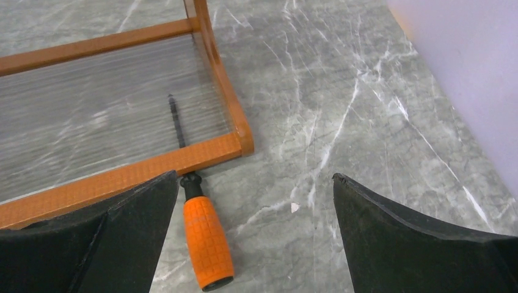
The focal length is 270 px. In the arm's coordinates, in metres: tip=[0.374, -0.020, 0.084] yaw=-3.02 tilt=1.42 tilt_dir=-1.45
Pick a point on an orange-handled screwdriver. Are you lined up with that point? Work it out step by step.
Orange-handled screwdriver: at (207, 245)
Where the gripper would land if lowered vertically: (255, 218)
Offset right in the image ~ -0.032 m
Offset up in the image ~ -0.026 m
Image right, in the arm's axes = (cos(yaw), sin(yaw)) = (cos(-3.02), sin(-3.02)) = (-0.993, -0.121)
Image up, in the arm's axes = (-sin(yaw), cos(yaw)) = (0.121, -0.993)
Move = offset right * image right + offset up * image up = -0.032 * (-0.993, -0.121) + (-0.026) * (0.121, -0.993) = (0.029, 0.030) m
Goal = tip + move = (0.374, -0.020) + (0.029, 0.030) = (0.403, 0.010) m
Distance to move = sqrt(0.029**2 + 0.030**2) = 0.042 m
Lined up (within 0.02 m)? 0.042 >= 0.02, so no
